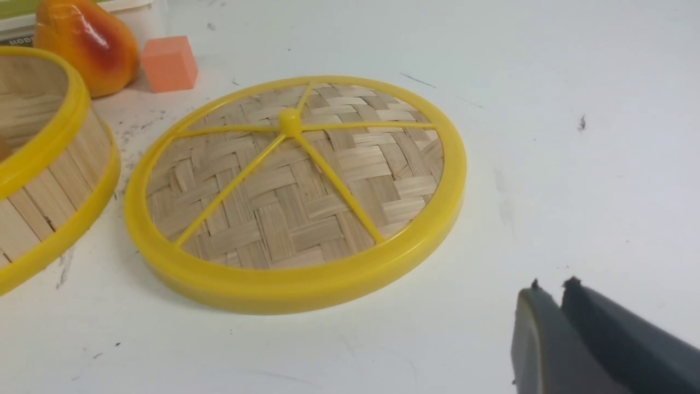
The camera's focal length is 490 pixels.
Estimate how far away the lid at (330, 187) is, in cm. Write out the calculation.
Actual size ≈ 20.8 cm
Edges: (129, 228), (465, 161)
Size in pixels = √((465 - 129)² + (228 - 161)²) = 343 px
Depth = focal length × actual size / size in pixels = 490 × 20.8 / 343 = 29.7 cm
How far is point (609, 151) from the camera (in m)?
0.332
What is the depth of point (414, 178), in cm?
29.5
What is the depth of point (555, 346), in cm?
9.2
